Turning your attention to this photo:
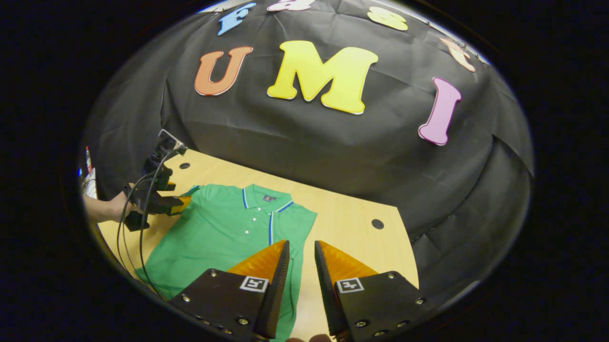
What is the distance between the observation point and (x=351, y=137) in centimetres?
51.5

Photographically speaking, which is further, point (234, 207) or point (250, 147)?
point (250, 147)

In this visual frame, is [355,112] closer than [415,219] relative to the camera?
Yes

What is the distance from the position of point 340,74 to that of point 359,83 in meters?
0.074

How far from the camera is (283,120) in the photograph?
53.7 centimetres

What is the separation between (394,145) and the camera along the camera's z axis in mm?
491

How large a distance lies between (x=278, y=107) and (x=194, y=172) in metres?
0.469

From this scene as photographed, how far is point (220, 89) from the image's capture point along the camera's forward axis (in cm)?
48.1

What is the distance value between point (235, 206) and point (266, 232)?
0.144m

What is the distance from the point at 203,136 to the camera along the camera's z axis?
61.0cm

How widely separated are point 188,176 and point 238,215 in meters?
0.327

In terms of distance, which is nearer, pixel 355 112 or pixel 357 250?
pixel 357 250

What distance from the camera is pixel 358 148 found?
53.2cm

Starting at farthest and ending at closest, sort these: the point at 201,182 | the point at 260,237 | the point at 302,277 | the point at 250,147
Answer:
1. the point at 250,147
2. the point at 201,182
3. the point at 260,237
4. the point at 302,277

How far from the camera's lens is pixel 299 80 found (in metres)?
0.450

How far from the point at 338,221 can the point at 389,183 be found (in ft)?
0.981

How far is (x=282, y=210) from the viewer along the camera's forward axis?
481 millimetres

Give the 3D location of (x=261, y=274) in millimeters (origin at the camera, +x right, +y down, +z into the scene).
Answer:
(-29, 75, 79)

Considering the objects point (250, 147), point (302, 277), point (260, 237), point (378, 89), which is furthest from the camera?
point (250, 147)

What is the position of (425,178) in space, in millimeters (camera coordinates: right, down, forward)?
(530, 17, 519)

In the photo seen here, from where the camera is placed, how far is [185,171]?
0.527 meters

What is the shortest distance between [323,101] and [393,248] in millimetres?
625

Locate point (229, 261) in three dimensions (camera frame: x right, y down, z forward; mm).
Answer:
(-178, 231, 274)
